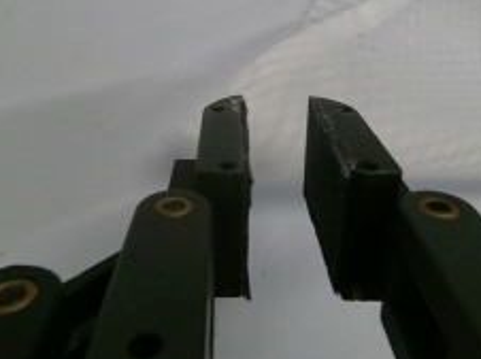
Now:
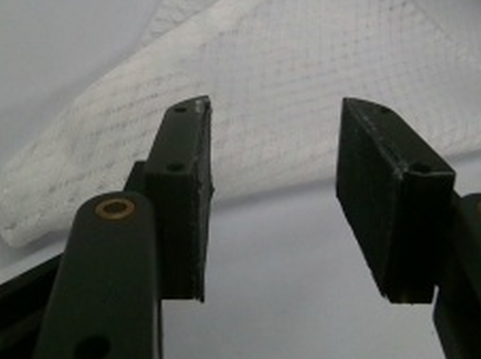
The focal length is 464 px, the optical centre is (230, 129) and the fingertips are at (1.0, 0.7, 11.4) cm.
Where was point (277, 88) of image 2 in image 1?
[403, 94]
